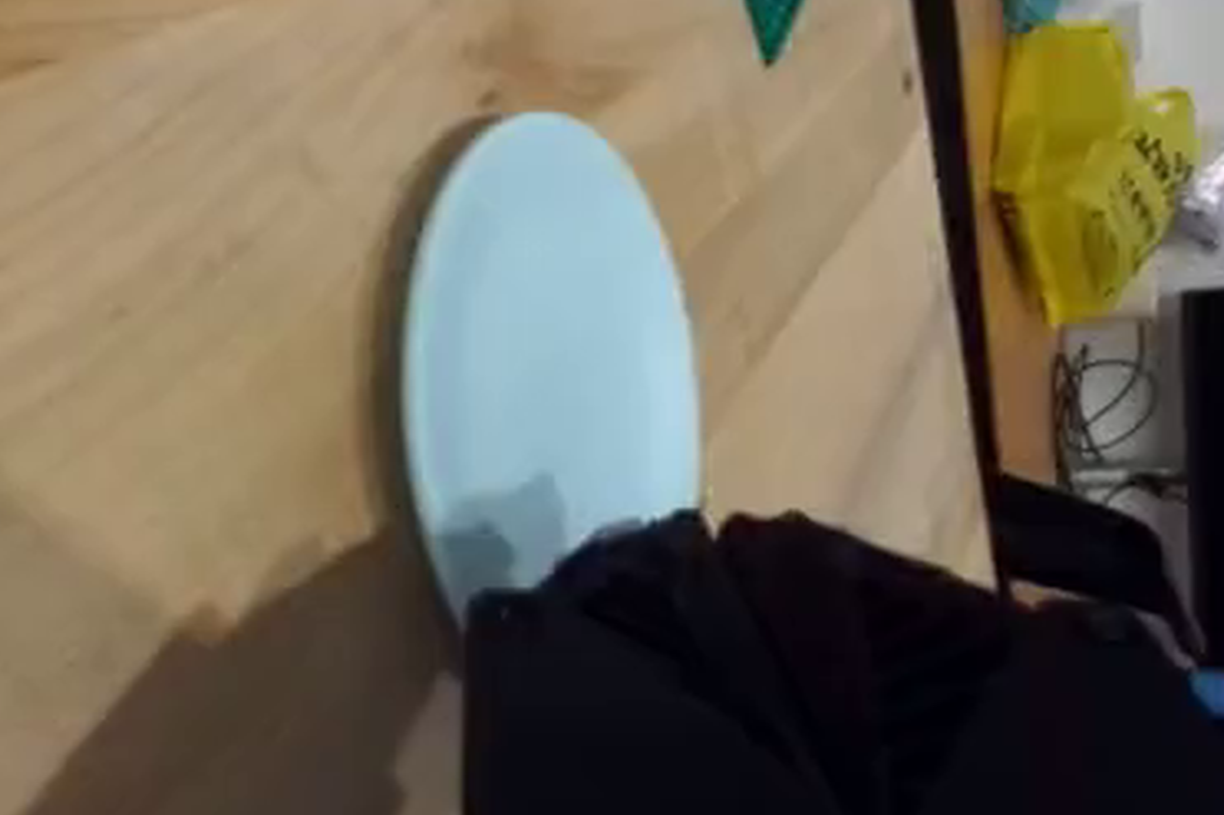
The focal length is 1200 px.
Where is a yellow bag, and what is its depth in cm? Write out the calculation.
Pixel: (1096, 146)
Opposite edges: (1078, 318), (1112, 33)
Size in pixels = √((1112 - 1078)² + (318 - 33)²) = 287 px
Physical size ≈ 37.6 cm
Depth = focal length × physical size / size in pixels = 1200 × 37.6 / 287 = 157.2 cm
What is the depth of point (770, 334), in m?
0.360
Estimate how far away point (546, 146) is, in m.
0.231
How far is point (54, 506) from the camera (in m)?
0.143
